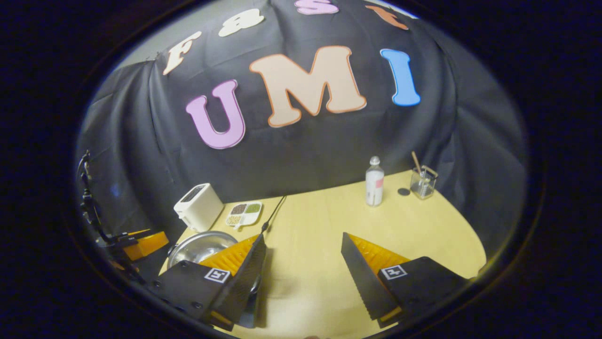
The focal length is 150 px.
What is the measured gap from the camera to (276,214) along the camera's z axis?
58.3 centimetres

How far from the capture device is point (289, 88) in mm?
444

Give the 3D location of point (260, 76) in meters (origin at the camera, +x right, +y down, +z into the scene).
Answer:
(-0.144, -0.384, 0.413)

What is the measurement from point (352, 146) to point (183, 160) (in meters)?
0.79

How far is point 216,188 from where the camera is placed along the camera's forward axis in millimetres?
655

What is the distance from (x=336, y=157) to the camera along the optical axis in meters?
0.59

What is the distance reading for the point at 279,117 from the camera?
1.639ft

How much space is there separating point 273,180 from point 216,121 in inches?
14.85

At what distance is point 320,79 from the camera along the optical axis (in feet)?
1.40

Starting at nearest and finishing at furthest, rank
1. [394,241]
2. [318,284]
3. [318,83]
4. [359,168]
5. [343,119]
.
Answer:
1. [318,284]
2. [394,241]
3. [318,83]
4. [343,119]
5. [359,168]

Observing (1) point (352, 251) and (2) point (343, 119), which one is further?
(2) point (343, 119)

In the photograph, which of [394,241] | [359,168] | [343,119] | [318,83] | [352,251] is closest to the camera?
[352,251]

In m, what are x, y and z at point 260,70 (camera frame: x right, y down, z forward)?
(-0.145, -0.408, 0.400)

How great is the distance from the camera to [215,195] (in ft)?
2.12

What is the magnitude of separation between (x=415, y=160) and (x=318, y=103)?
445 mm

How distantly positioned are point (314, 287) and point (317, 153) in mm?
511

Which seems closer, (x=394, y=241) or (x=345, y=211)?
(x=394, y=241)

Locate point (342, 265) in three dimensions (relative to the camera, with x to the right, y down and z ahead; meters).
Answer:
(0.108, 0.276, 0.319)

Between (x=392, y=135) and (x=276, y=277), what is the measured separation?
2.311ft

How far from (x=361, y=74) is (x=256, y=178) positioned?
647mm

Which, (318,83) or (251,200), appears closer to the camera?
(318,83)

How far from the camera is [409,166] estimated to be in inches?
24.00

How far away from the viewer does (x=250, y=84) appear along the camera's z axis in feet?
1.41
